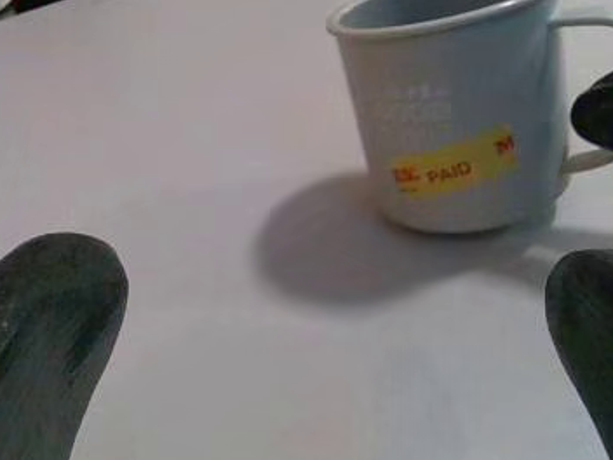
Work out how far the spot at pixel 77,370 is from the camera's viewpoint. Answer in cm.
The depth is 8.8 cm.
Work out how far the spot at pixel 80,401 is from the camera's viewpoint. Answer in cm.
The depth is 9.0 cm.
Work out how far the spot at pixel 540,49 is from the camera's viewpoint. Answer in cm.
The depth is 22.5 cm.
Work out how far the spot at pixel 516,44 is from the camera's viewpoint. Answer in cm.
The depth is 21.9 cm.
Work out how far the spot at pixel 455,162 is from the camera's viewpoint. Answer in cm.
The depth is 24.1 cm.
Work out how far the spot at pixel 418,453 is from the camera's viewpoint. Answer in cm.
The depth is 19.0 cm.
